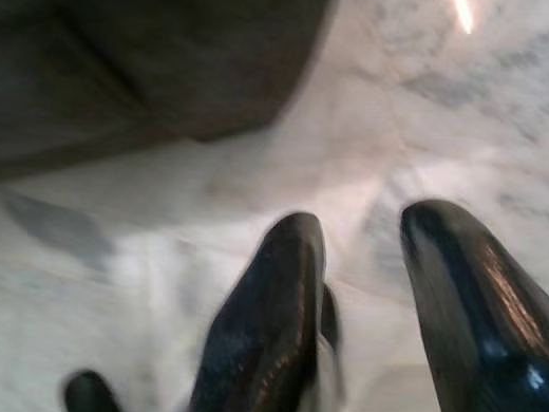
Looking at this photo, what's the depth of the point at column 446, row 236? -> It's roughly 73 mm from the lens.
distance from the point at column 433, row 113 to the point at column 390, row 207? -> About 169 mm apart.
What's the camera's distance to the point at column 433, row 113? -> Looks like 667 mm.
